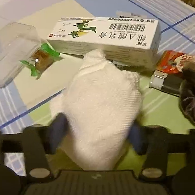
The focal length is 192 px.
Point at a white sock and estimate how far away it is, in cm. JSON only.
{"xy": [104, 98], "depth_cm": 13.4}
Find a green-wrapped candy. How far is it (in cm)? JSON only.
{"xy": [42, 60], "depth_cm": 21.8}
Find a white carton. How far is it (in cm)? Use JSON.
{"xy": [109, 37], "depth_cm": 18.5}
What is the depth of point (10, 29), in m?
0.276
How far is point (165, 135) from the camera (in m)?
0.088
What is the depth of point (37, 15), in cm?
30.4
